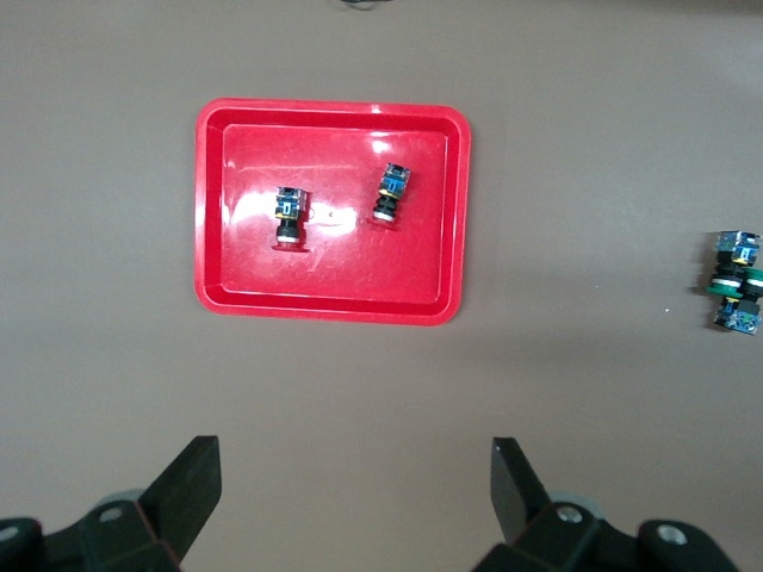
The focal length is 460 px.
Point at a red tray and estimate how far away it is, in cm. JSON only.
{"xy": [361, 271], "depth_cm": 59.6}
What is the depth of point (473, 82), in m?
0.566
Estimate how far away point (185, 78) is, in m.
0.579
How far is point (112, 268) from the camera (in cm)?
60.7
